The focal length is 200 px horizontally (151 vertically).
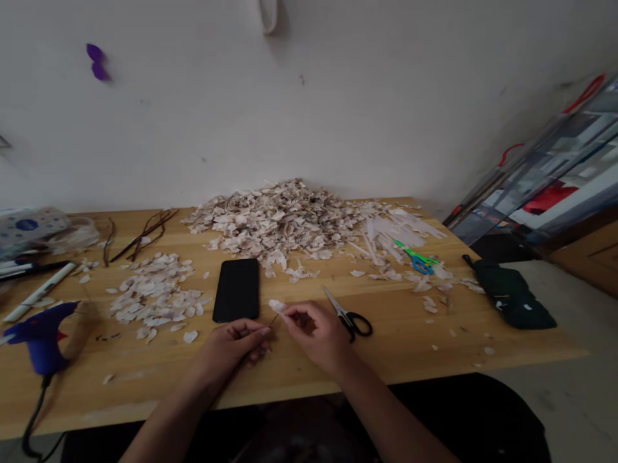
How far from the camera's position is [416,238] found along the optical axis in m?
0.556

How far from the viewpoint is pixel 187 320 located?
0.352m

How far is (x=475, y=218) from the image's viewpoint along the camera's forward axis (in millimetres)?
1668

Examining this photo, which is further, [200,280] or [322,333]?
[200,280]

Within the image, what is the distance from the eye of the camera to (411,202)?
715mm

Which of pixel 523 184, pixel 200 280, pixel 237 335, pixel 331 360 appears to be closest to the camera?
pixel 331 360

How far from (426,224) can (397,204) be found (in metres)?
0.132

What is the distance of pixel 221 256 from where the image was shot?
475 mm

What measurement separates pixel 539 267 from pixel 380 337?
5.483 ft

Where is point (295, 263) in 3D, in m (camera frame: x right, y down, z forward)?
(-0.033, 0.098, 0.465)

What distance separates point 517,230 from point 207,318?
2135 mm

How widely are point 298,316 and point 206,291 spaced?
202 millimetres

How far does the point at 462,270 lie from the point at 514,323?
14.4 cm

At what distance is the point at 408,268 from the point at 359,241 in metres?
0.133

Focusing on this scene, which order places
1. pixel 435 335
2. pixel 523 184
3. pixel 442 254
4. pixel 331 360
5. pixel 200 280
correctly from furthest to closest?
pixel 523 184, pixel 442 254, pixel 200 280, pixel 435 335, pixel 331 360

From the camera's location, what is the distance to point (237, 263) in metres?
0.443

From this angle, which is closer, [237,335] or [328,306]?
[237,335]

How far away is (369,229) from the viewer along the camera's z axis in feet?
1.876

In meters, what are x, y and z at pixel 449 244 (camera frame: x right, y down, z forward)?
(0.361, 0.045, 0.547)

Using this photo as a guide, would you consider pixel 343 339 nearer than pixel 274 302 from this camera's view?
Yes

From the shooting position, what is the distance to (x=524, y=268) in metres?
1.368

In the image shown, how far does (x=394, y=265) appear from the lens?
477mm

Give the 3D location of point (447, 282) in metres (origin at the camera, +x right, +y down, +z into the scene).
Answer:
(0.290, 0.142, 0.445)
